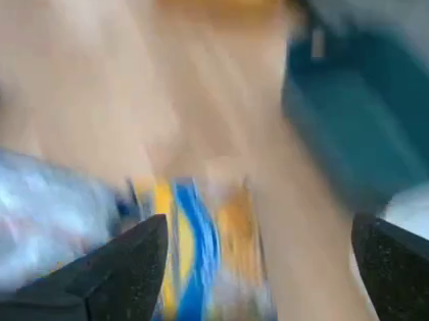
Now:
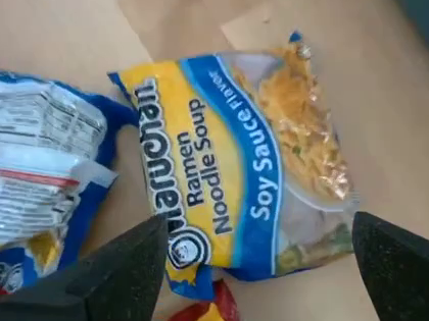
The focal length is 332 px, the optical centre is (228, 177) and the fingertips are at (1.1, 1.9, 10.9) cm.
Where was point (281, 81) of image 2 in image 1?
[232, 203]
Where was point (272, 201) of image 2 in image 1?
[209, 273]
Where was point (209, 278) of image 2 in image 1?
out of view
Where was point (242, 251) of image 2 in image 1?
[184, 306]
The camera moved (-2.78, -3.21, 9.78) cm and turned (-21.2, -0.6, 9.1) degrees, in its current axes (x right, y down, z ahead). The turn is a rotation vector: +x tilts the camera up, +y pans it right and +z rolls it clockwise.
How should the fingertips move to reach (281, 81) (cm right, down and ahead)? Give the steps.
Same point in image 1: (232, 203)
Lens distortion: small
With the camera's turn undone = (232, 203) rotated by (21.2, 0.6, -9.1) degrees = (230, 76)
Disparity in x = 230 - 281 = -51 px
Pixels from centre = 230 - 228 = 2 px
Depth = (focal length × move right - pixels from centre × move ahead) / disparity = (332 × (-2.78) - 2 × 9.78) / (-51) = (-922.96 - 19.56) / (-51) = -942.52 / (-51) = 18.5 cm
Right of the camera = (x - centre x) × depth / focal length = (281 - 228) × 18.5 / 332 = 3.0 cm
Down from the camera = (y - centre y) × depth / focal length = (81 - 177) × 18.5 / 332 = -5.3 cm
Offset = (right, down, depth) - fingertips = (3.0, -5.3, 18.5) - (1.1, 1.9, 10.9) = (1.9, -7.2, 7.6) cm
If I closed now, would that point be between the fingertips? no
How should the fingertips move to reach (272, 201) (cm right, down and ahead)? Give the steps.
Same point in image 1: (209, 273)
Lens distortion: small
With the camera's turn undone = (209, 273) rotated by (21.2, 0.6, -9.1) degrees = (218, 149)
Disparity in x = 218 - 272 = -54 px
Pixels from centre = 218 - 228 = -10 px
Depth = (focal length × move right - pixels from centre × move ahead) / disparity = (332 × (-2.78) - (-10) × 9.78) / (-54) = (-922.96 - (-97.8)) / (-54) = -825.16 / (-54) = 15.3 cm
Right of the camera = (x - centre x) × depth / focal length = (272 - 228) × 15.3 / 332 = 2.0 cm
Down from the camera = (y - centre y) × depth / focal length = (201 - 177) × 15.3 / 332 = 1.1 cm
Offset = (right, down, depth) - fingertips = (2.0, 1.1, 15.3) - (1.1, 1.9, 10.9) = (0.9, -0.8, 4.4) cm
If I closed now, would that point be between the fingertips? no
